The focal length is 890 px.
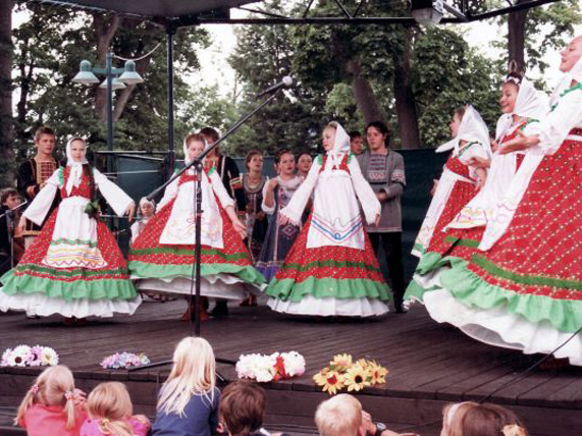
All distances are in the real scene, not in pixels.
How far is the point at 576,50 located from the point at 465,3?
4.02 m

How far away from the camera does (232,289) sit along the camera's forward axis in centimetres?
725

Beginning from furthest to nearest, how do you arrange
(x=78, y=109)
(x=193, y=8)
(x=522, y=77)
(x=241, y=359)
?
(x=78, y=109)
(x=193, y=8)
(x=522, y=77)
(x=241, y=359)

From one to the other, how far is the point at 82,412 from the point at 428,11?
5010 millimetres

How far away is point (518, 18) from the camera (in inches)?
500

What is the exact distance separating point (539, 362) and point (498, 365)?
657 millimetres

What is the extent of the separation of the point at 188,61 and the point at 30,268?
17.7 meters

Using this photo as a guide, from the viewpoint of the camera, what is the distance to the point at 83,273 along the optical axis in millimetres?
7014

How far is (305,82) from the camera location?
1492 cm

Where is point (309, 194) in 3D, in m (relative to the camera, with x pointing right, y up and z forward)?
(0.15, 0.20, 7.30)

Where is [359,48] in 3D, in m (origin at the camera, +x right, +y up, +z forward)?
(1.08, 2.69, 14.17)

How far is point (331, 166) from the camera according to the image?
24.1 ft

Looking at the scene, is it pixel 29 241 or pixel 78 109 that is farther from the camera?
pixel 78 109

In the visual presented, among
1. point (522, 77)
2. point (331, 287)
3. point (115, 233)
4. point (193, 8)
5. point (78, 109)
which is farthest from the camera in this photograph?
point (78, 109)

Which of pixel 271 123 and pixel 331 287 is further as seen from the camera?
pixel 271 123

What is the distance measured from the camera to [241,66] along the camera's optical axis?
3220cm

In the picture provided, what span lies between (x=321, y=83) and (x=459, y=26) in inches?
661

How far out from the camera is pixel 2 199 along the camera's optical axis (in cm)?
926

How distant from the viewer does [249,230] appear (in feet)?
29.1

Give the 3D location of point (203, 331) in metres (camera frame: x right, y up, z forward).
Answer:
(-0.65, -0.84, 6.60)

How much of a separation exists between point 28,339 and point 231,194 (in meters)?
2.13

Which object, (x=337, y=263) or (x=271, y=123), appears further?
(x=271, y=123)

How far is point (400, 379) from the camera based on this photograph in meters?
4.43
